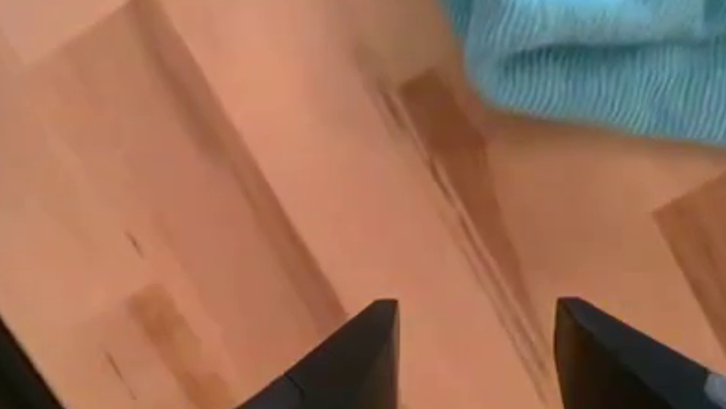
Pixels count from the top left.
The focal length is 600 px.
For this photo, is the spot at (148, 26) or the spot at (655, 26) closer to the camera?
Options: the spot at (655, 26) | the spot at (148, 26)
the spot at (655, 26)
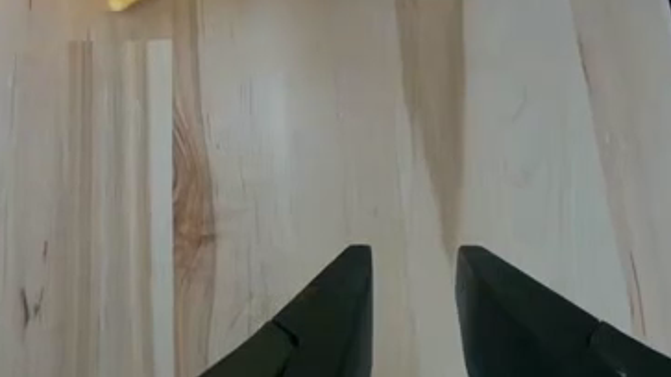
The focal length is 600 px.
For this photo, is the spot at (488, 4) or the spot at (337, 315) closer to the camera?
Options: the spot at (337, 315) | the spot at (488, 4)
the spot at (337, 315)
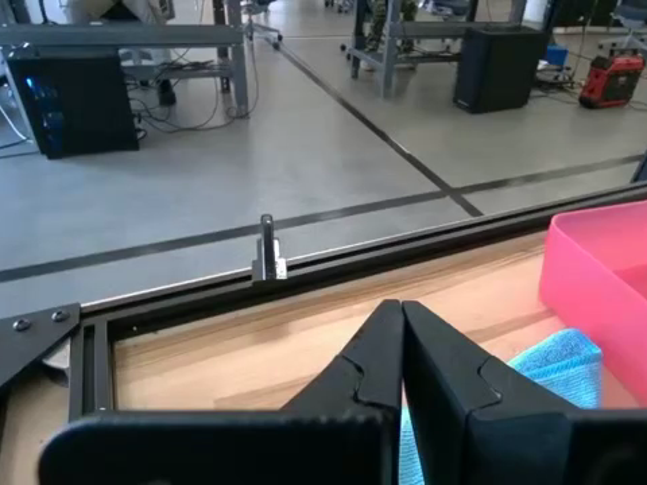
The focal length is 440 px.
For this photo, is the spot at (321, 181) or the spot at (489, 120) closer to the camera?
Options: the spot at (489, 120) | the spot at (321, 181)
the spot at (321, 181)
